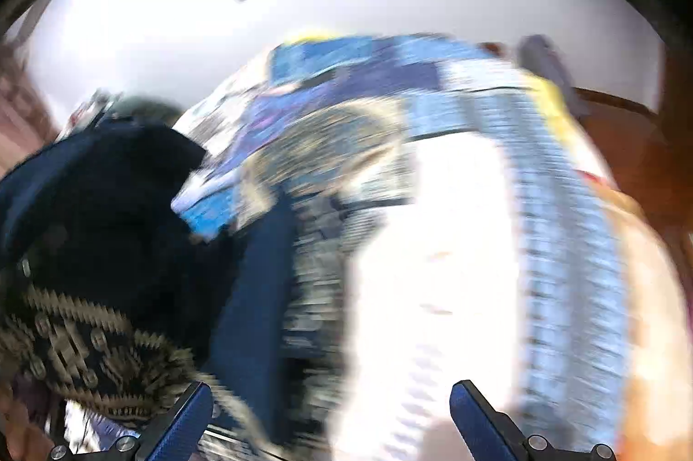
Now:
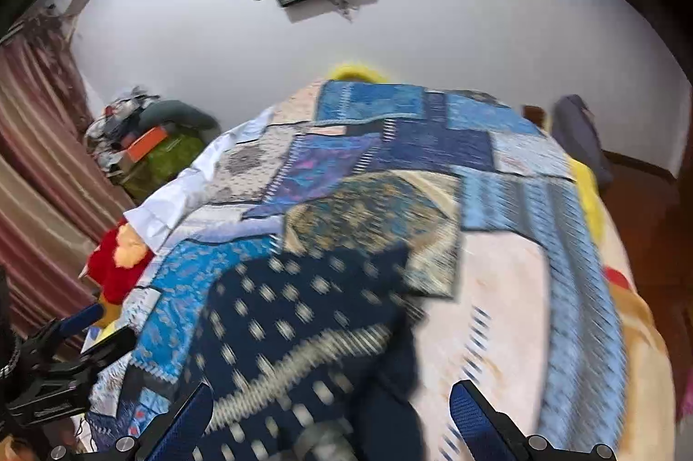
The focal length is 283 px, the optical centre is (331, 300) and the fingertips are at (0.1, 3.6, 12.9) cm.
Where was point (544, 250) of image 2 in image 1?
[502, 144]
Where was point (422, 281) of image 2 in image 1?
[374, 192]
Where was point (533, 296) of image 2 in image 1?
[494, 184]
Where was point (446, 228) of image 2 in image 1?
[397, 140]
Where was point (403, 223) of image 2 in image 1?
[352, 144]
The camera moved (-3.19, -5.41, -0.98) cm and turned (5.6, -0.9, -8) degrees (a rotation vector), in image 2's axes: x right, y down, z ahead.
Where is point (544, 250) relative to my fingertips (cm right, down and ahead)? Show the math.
Match in image 1: (502, 144)
Lens distortion: too large to triangulate
Depth ≈ 22.2 cm
Right of the camera ≈ 21.6 cm
Down from the camera ≈ -5.1 cm
From the fingertips = (right, down, depth) - fingertips = (21.6, -5.1, 22.2) - (0.1, 3.6, 12.9) = (21.5, -8.7, 9.3) cm
If I closed now, would that point be between the fingertips? no
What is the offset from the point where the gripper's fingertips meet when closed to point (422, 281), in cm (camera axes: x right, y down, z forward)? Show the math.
Match in image 1: (374, 192)
Lens distortion: too large to triangulate
Depth ≈ 27.3 cm
Right of the camera ≈ 9.1 cm
Down from the camera ≈ -1.9 cm
From the fingertips = (right, down, depth) - fingertips = (9.1, -1.9, 27.3) - (0.1, 3.6, 12.9) = (9.0, -5.5, 14.4) cm
If I closed now, would that point be between the fingertips? no
